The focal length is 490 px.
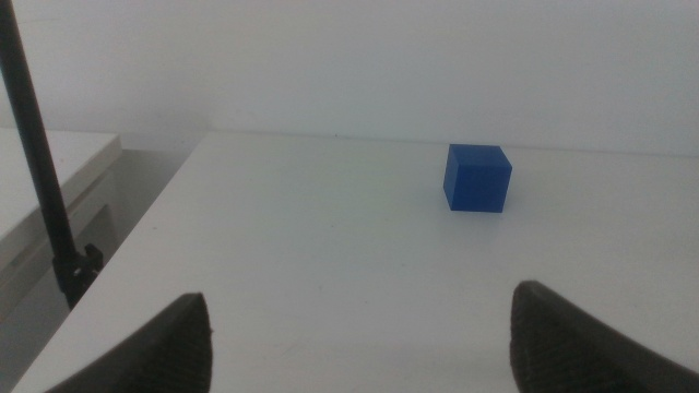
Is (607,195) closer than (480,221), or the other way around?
(480,221)

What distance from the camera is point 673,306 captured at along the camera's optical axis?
1.229 feet

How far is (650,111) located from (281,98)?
45.2 centimetres

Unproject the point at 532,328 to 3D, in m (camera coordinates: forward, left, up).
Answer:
(0.105, -0.038, -0.027)

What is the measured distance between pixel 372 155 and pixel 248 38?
0.203 m

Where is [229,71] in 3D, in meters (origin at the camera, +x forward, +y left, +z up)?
(0.611, 0.154, 0.158)

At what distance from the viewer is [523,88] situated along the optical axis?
59.7cm

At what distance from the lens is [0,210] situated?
1.527 ft

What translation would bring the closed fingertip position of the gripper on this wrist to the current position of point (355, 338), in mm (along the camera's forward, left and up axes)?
(220, 3, -67)

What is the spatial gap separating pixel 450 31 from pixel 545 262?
293 millimetres

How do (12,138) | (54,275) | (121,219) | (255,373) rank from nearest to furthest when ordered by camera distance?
(255,373), (54,275), (12,138), (121,219)

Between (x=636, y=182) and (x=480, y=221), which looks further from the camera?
(x=636, y=182)

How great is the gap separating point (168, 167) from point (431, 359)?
49.9 cm

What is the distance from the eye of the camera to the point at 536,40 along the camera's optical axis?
1.863 ft

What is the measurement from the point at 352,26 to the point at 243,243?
0.292 metres

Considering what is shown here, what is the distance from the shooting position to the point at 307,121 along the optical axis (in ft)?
2.095

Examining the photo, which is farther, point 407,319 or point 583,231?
point 583,231

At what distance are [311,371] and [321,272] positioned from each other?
0.330 feet

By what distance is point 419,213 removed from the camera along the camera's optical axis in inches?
19.12

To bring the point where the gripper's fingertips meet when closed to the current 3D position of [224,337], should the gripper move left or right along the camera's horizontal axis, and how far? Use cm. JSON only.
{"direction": "left", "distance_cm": 9.2}

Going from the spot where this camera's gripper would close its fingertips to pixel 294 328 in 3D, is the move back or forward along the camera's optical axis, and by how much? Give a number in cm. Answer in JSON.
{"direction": "forward", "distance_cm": 22.7}

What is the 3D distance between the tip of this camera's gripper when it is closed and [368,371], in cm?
21.2

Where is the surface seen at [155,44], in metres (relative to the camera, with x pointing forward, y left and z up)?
(0.600, 0.240, 0.187)

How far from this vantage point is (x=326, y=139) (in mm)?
643

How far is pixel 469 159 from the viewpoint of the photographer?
0.473m

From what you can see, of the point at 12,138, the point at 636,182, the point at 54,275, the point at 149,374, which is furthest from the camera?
the point at 12,138

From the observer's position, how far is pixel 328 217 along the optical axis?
476 mm
